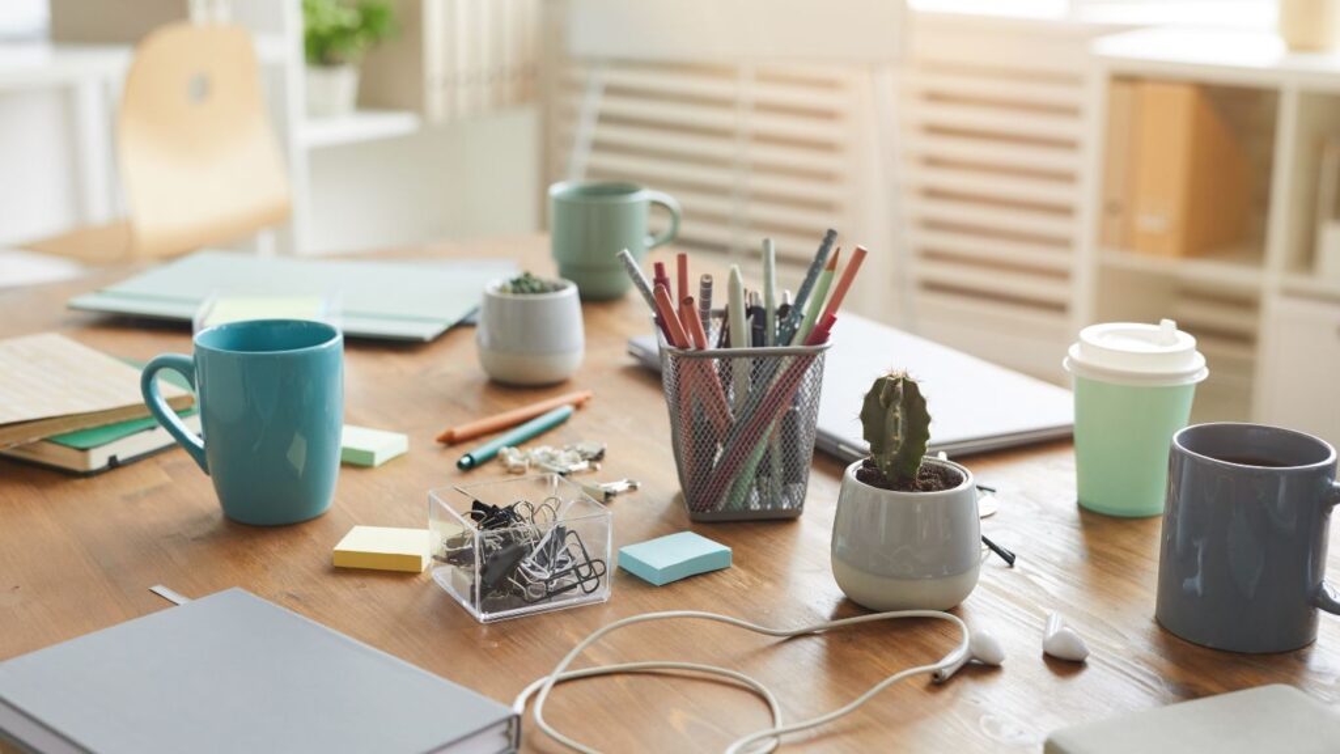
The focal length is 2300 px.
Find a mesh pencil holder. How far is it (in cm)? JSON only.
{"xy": [742, 428], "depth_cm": 129.8}
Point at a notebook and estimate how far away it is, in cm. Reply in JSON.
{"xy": [327, 279], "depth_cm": 178.3}
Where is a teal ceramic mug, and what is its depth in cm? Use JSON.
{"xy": [263, 416], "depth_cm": 128.6}
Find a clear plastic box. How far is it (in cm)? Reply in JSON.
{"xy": [520, 546], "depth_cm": 119.6}
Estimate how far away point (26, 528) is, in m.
1.299
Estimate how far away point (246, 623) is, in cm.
114.9
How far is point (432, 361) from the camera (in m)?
1.621
